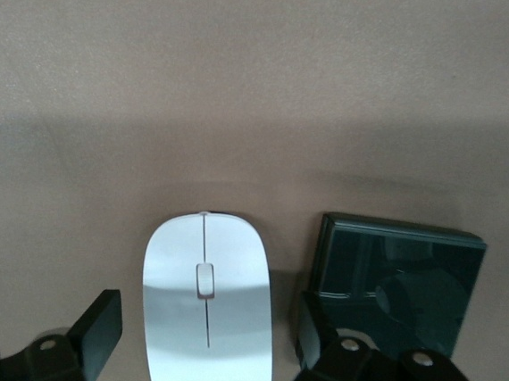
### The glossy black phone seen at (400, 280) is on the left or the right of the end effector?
right

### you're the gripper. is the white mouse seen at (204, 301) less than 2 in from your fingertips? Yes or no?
Yes.

